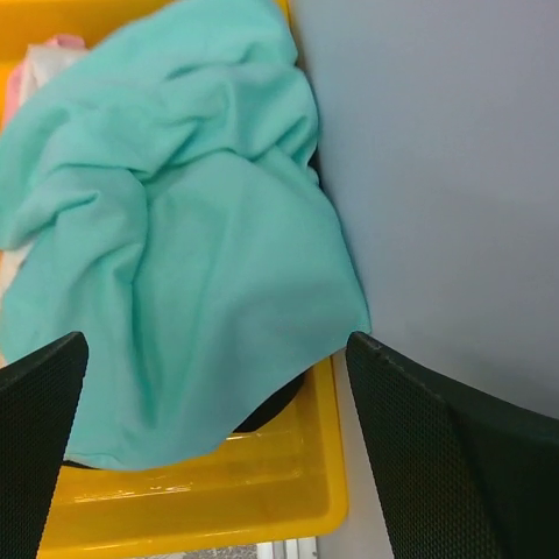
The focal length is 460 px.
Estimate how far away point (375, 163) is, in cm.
20.3
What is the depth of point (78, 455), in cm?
26.6
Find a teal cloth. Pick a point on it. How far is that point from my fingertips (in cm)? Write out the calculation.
Where the fingertips would meet: pixel (215, 343), depth: about 14.9 cm
Teal cloth: pixel (153, 171), depth: about 24.7 cm
Forward = object depth - fingertip depth = 24.7 - 14.9 = 9.8 cm
Right of the fingertips: about -3.4 cm
Down from the fingertips: about -8.0 cm
Total distance = sqrt(forward^2 + right^2 + down^2) = sqrt(9.8^2 + (-3.4)^2 + (-8.0)^2) = 13.1 cm
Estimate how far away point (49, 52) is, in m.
0.315
